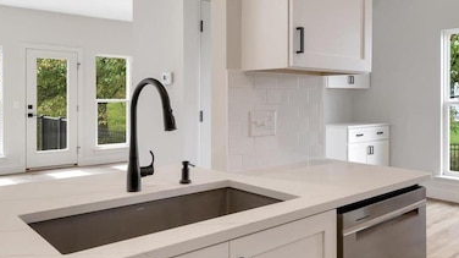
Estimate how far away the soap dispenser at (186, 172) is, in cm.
163.1
